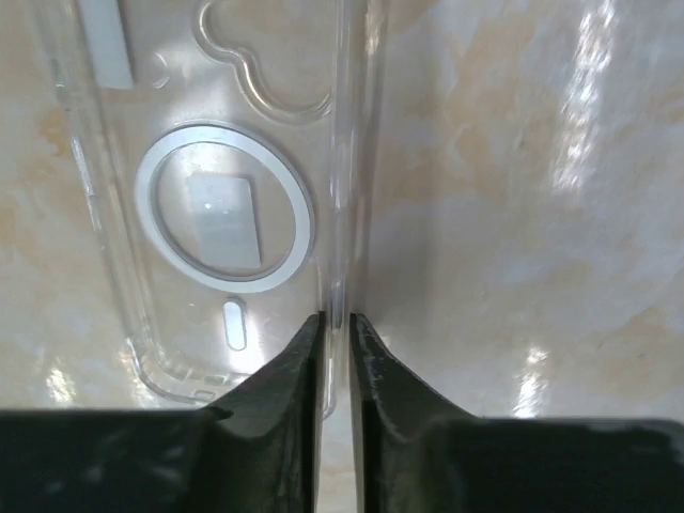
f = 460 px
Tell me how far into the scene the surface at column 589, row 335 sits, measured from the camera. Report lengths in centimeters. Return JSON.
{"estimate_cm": 13.6}

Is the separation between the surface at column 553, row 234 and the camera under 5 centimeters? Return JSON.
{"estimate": false}

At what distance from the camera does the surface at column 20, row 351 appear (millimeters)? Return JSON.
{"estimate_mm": 195}

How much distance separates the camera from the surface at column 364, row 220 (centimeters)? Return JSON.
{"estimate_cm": 13.3}

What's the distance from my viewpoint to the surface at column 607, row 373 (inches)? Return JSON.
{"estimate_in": 5.6}

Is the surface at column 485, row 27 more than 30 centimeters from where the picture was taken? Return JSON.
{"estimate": false}

